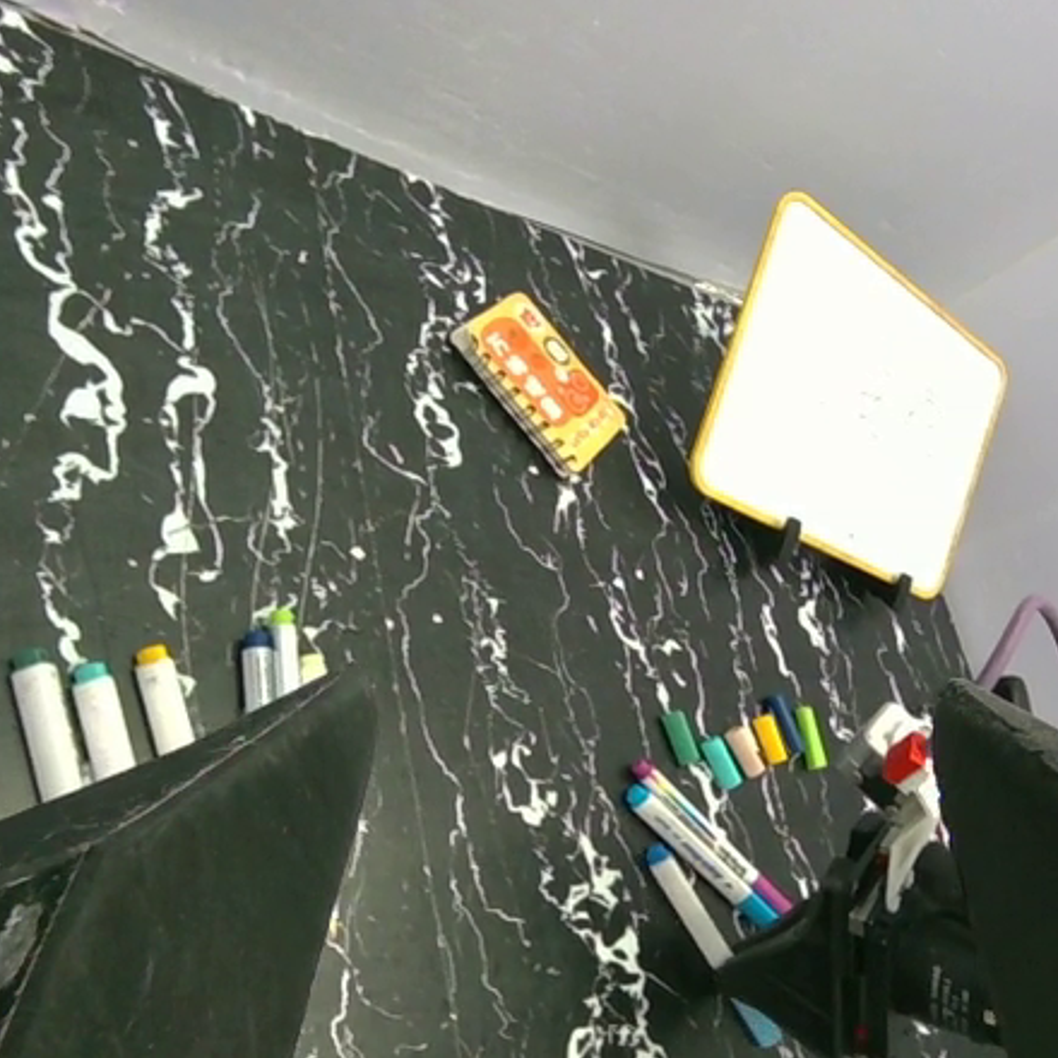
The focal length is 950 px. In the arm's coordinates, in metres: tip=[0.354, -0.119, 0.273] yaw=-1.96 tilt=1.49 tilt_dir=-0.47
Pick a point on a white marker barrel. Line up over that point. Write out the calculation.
White marker barrel: pixel (159, 686)
Where the gripper would land: (88, 944)
Gap right in the picture ≈ -0.007 m (measured in the arm's xy plane; from this camera angle, the point appears right of the landing spot)
Gap up in the picture ≈ 0.087 m
Picture right, in the arm's axes = (cos(yaw), sin(yaw)) = (cos(-1.96), sin(-1.96)) = (-0.379, -0.925)
Picture up, in the arm's axes = (-sin(yaw), cos(yaw)) = (0.925, -0.379)
Move = gap right × picture right + gap up × picture up = -0.007 × (-0.379, -0.925) + 0.087 × (0.925, -0.379) = (0.083, -0.026) m
Goal = tip + move = (0.354, -0.119) + (0.083, -0.026) = (0.437, -0.145) m
Length of the move = √(0.083² + (-0.026)²) = 0.087 m
Lined up before the move (within 0.02 m)? 0.087 ≥ 0.02, so no
